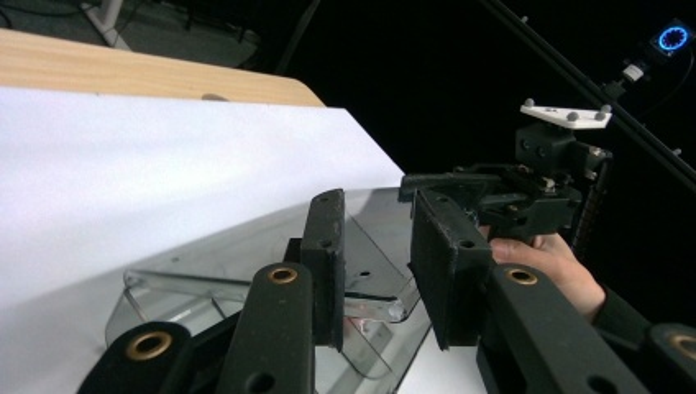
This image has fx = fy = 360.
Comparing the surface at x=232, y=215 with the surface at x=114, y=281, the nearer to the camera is the surface at x=114, y=281.
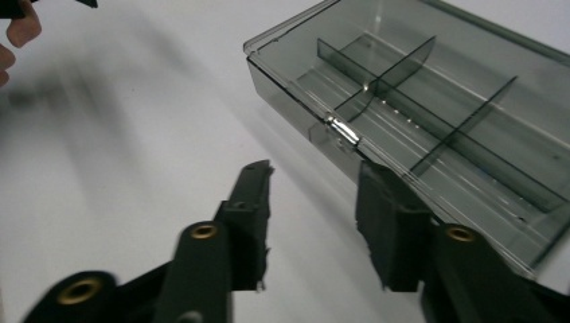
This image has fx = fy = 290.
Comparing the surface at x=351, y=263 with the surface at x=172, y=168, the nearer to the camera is the surface at x=351, y=263.
